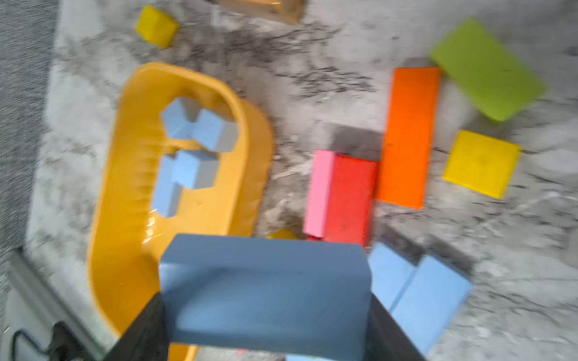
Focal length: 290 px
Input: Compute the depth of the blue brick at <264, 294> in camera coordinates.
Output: The blue brick at <264, 294> sits 9.0 cm from the camera.
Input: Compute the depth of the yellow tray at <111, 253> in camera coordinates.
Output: The yellow tray at <111, 253> sits 32.2 cm from the camera.
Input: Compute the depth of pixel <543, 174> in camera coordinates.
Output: Pixel <543, 174> sits 19.0 cm from the camera.
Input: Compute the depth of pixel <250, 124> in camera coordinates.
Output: Pixel <250, 124> sits 21.5 cm from the camera.
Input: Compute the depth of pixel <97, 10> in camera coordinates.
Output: Pixel <97, 10> sits 40.2 cm from the camera.
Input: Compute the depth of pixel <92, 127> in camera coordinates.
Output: Pixel <92, 127> sits 41.4 cm from the camera.
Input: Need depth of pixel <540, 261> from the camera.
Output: The range from the camera to pixel <540, 261> is 19.5 cm.
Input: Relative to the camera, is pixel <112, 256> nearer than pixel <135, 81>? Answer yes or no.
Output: no
